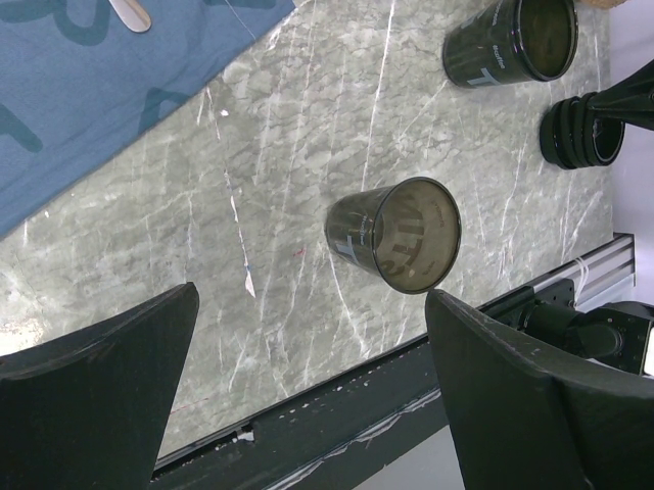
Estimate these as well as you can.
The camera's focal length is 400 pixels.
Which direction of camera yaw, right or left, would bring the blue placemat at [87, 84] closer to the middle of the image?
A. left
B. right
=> A
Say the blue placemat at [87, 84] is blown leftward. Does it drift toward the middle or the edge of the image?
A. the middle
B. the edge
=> B
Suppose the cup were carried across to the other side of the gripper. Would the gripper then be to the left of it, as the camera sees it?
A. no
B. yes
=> A
